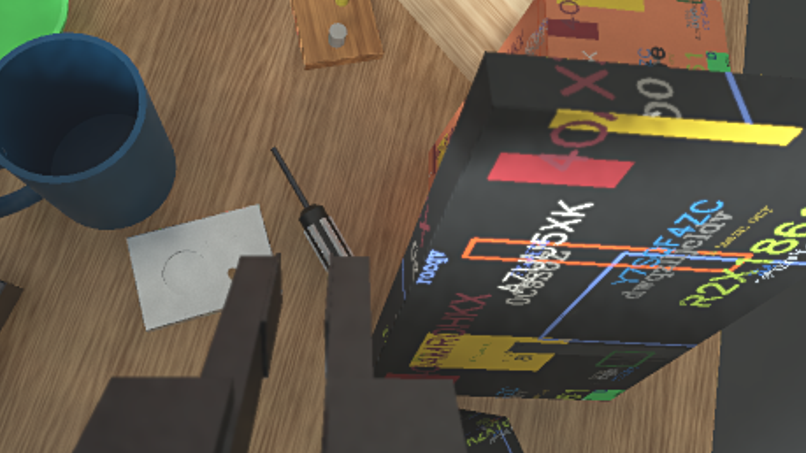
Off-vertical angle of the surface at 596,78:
73 degrees
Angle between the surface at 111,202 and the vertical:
0 degrees
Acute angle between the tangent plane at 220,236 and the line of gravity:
90 degrees
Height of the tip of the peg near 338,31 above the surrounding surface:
1 centimetre
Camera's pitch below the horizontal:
74 degrees
